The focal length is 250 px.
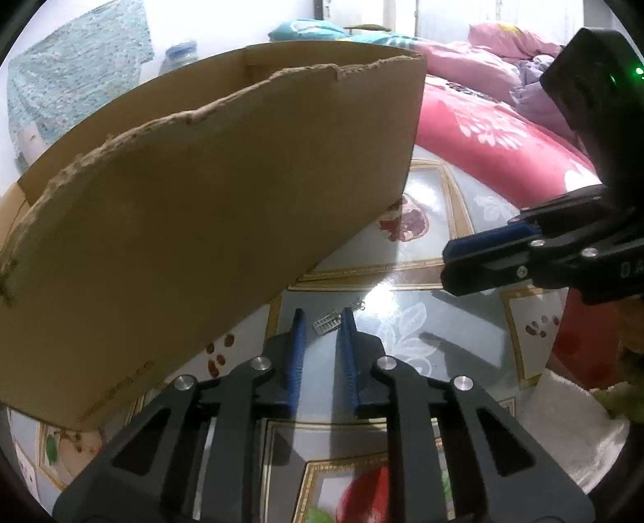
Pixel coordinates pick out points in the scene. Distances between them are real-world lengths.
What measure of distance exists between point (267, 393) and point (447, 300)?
11.6 cm

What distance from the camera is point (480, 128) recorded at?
0.23 m

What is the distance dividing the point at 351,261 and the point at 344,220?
2.7 cm

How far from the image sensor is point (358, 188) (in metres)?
0.14

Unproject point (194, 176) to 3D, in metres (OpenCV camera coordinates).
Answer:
(-0.038, -0.025, 0.065)

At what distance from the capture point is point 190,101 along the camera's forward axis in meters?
0.20

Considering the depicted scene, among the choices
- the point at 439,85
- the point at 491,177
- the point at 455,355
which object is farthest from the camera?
the point at 439,85

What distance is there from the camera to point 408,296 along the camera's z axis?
141 millimetres

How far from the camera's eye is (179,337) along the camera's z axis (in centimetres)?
10.2

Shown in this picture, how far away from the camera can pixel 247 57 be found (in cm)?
20.4

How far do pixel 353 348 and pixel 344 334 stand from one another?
0.066 ft

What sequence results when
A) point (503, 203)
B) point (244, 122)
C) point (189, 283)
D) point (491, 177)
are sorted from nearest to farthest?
point (244, 122) < point (189, 283) < point (503, 203) < point (491, 177)

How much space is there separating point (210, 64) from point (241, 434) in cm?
30.6

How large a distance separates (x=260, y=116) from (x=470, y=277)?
0.11 meters

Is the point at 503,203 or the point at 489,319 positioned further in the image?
the point at 503,203

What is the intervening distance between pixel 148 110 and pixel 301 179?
0.22 metres

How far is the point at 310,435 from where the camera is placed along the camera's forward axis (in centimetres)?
9.6

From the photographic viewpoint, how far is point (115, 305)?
6.6 cm

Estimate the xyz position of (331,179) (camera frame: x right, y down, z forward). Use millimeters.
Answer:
(4, -39, 114)

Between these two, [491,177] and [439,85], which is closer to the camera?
[491,177]

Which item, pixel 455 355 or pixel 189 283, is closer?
pixel 189 283

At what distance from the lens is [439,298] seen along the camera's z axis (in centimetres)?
13.8

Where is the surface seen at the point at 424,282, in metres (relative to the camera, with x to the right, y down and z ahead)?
(0.063, 0.013, 0.146)
